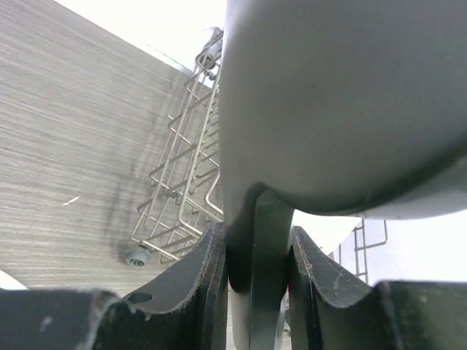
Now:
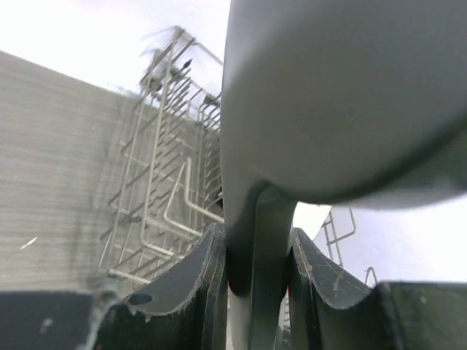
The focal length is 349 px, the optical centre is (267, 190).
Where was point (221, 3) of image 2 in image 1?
out of view
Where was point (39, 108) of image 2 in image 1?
[97, 71]
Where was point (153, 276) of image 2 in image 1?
[180, 254]
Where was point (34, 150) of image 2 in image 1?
[87, 112]
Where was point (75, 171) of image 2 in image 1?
[122, 138]
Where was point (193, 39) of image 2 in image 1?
hidden
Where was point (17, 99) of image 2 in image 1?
[78, 59]
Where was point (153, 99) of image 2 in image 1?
[205, 77]
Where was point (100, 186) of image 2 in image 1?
[143, 156]
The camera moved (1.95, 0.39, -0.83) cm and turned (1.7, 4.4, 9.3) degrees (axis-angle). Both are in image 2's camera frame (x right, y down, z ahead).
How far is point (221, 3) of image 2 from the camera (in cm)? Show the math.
In image 1: out of view, so can't triangulate
Estimated depth ≈ 63.7 cm
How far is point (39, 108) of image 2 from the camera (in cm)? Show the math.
In image 1: (97, 71)
Lens distortion: small
Corrected for the turn = (97, 71) rotated by (-1.7, -4.4, -9.3) degrees = (47, 110)
Shift in x = 47 − 39 = 8 px, too small to triangulate
Estimated depth ≈ 54.3 cm
